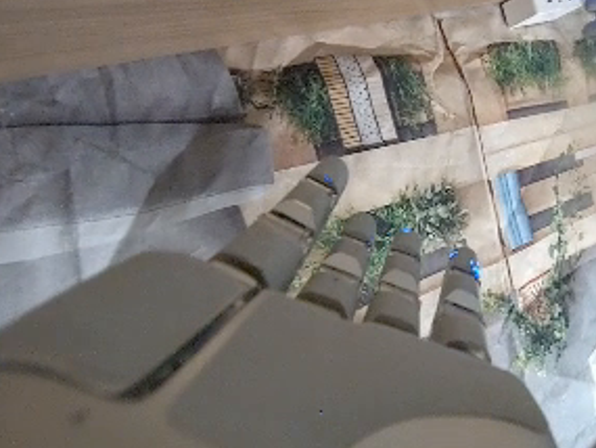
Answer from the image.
1. Please tell me the depth of the surface at (467, 101) as seen from the camera.
~72.6 cm
2. Using depth, how far is the surface at (515, 317) from the surface at (467, 101)?
~34.3 cm
3. How far away does the surface at (237, 210) sit from the point where this was shot?
~58.8 cm
4. Does the surface at (559, 333) or the surface at (65, 191) sit farther from the camera?
the surface at (559, 333)
5. What depth would a depth sensor at the camera report for the surface at (329, 47)?
~65.5 cm
